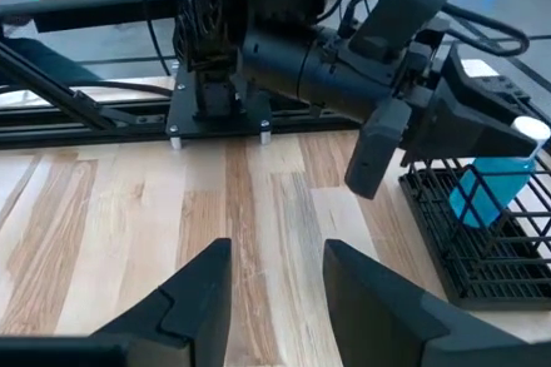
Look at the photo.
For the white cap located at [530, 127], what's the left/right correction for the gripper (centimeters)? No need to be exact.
18 cm to the right, roughly.

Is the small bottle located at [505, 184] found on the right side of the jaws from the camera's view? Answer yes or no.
yes

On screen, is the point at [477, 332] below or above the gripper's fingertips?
The point at [477, 332] appears below the gripper's fingertips in the image.

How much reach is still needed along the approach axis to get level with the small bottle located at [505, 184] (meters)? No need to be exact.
0.18 m forward.

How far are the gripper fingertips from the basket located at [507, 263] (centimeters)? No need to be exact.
27 cm away.

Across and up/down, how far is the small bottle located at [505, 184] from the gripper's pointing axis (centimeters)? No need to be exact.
Aligning the claw with the small bottle located at [505, 184] in the gripper's own frame takes 18 cm to the right and 5 cm down.

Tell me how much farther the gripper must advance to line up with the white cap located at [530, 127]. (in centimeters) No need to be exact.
The white cap located at [530, 127] is 16 cm ahead.

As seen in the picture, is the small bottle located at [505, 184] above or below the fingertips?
The small bottle located at [505, 184] appears above the fingertips in the picture.

